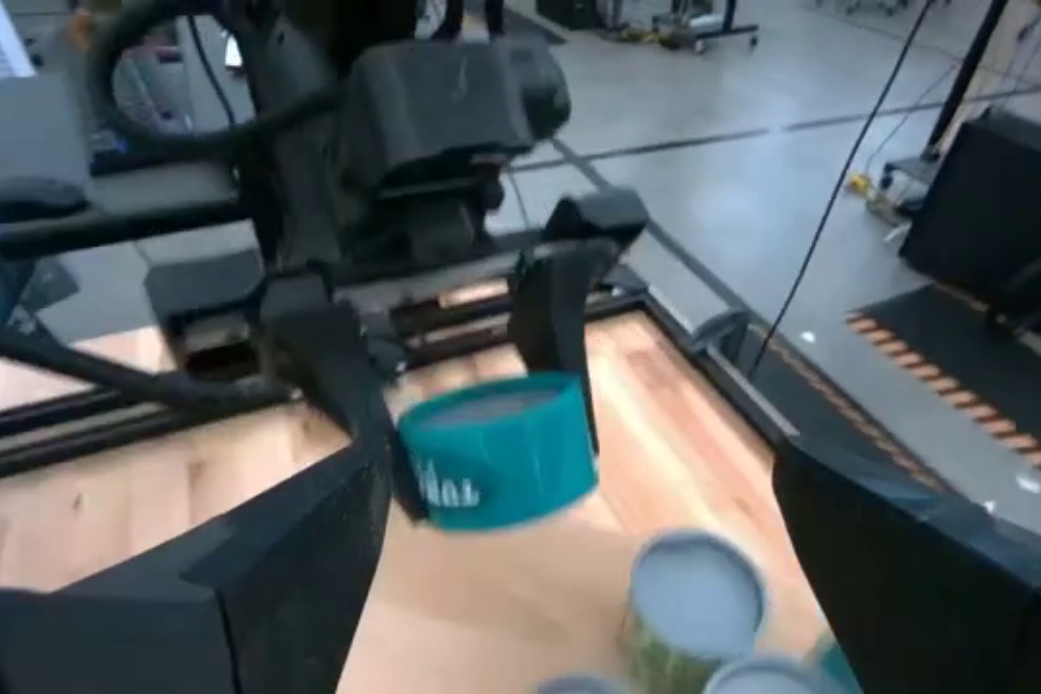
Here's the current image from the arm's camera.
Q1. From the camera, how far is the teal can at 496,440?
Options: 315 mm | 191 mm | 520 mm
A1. 191 mm

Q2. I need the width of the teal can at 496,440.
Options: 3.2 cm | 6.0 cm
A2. 6.0 cm

